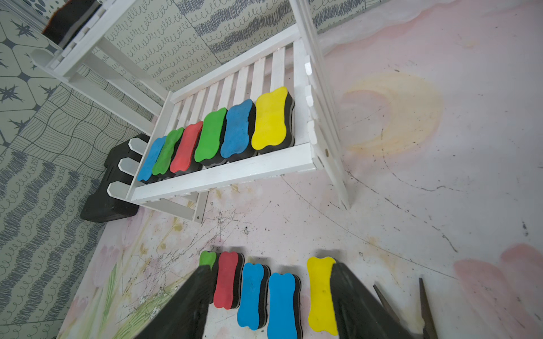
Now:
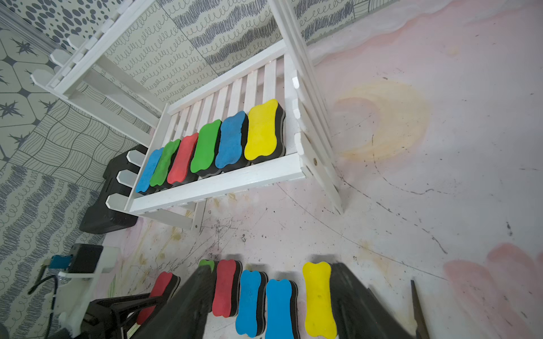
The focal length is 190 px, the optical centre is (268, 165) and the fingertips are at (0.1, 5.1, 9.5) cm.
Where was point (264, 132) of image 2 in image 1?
[272, 120]
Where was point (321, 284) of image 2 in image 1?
[325, 279]
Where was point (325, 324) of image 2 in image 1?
[329, 319]
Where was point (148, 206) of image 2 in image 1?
[150, 195]
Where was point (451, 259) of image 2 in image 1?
[462, 258]
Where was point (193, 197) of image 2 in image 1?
[197, 186]
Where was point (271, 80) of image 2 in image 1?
[280, 67]
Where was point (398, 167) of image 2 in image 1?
[408, 162]
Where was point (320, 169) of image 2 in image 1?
[330, 161]
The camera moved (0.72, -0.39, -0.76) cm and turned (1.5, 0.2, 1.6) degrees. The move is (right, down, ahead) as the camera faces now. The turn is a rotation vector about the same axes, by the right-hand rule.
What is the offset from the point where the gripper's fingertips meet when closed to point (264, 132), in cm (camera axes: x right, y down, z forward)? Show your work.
Match in image 1: (272, 120)
Lens distortion: small
Corrected for the turn = (272, 120) rotated by (-1.5, -0.2, -1.6) degrees = (270, 125)
Shift in y = 125 − 132 = -7 px, too small to triangulate
Estimated depth ≈ 19.7 cm
Right of the camera = (x − centre x) × depth ÷ focal length = (264 − 268) × 19.7 ÷ 190 = -0.4 cm
Down from the camera = (y − centre y) × depth ÷ focal length = (132 − 165) × 19.7 ÷ 190 = -3.4 cm
From the fingertips = (right, down, depth) − fingertips = (-0.4, -3.4, 19.7) − (0.1, 5.1, 9.5) = (-0.5, -8.5, 10.2) cm
If I closed now, would that point be between the fingertips? no
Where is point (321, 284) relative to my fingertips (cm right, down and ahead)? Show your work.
Match in image 1: (325, 279)
Lens distortion: small
Corrected for the turn = (325, 279) rotated by (-1.5, -0.2, -1.6) degrees = (328, 284)
Shift in x = 328 − 321 = 7 px, too small to triangulate
Estimated depth ≈ 22.8 cm
Right of the camera ≈ 6.4 cm
Down from the camera ≈ 13.3 cm
From the fingertips = (right, down, depth) − fingertips = (6.4, 13.3, 22.8) − (0.1, 5.1, 9.5) = (6.3, 8.2, 13.3) cm
If I closed now, would that point be between the fingertips? no
